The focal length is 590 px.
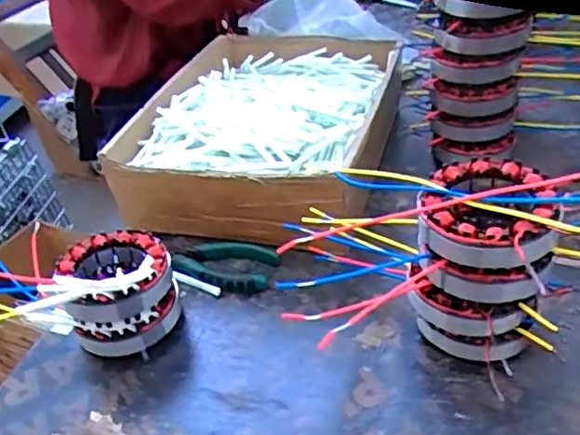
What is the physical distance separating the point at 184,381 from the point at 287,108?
278 mm

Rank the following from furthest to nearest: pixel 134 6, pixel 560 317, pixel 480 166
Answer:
pixel 134 6, pixel 560 317, pixel 480 166

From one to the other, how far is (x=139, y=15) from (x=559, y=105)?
60.4 cm

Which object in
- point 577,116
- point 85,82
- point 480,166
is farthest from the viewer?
point 85,82

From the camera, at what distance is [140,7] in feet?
2.825

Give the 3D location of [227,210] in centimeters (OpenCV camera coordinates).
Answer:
(-5.6, -0.6, 52.5)

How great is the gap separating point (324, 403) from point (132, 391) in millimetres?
147

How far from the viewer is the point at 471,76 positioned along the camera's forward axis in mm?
565

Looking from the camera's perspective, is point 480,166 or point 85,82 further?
point 85,82

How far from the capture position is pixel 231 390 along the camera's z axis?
431mm

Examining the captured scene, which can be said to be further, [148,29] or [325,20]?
[148,29]

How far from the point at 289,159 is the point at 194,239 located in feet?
0.432

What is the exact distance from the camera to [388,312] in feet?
1.559

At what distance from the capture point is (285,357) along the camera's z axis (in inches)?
17.54

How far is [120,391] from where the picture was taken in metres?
0.445

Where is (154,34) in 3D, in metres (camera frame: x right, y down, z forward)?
(-0.212, -0.288, 0.919)

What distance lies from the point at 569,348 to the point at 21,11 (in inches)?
46.60

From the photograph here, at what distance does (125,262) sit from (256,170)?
136 mm

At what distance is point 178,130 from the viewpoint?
57.7cm

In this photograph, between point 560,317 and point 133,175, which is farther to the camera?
point 133,175

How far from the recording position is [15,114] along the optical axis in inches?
72.20

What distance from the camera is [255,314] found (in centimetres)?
48.7

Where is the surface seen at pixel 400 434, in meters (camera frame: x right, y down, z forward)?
(0.073, 0.144, 0.390)
